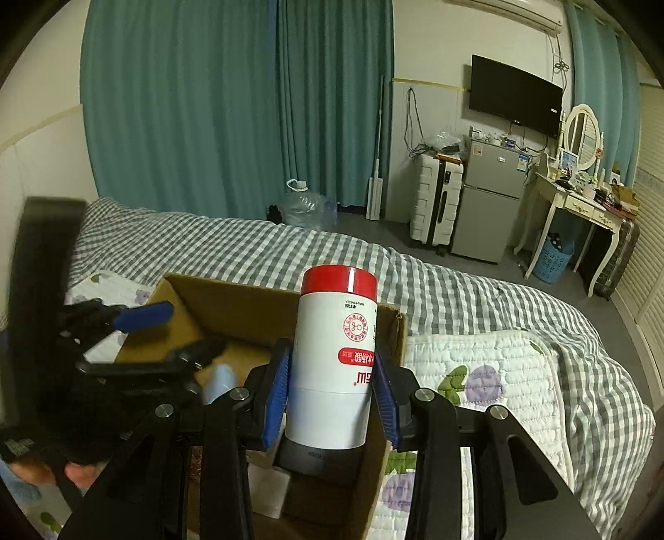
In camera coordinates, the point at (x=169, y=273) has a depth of 21 cm.
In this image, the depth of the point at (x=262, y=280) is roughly 33 cm.
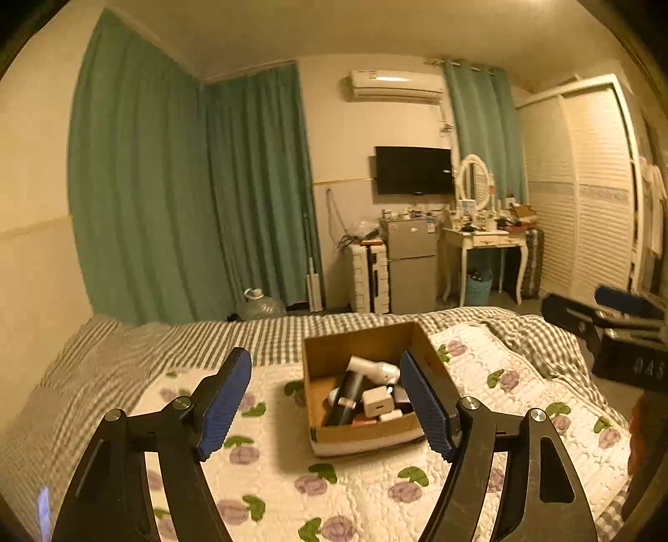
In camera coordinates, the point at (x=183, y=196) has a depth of 161 cm.
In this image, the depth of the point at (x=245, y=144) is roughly 205 cm.
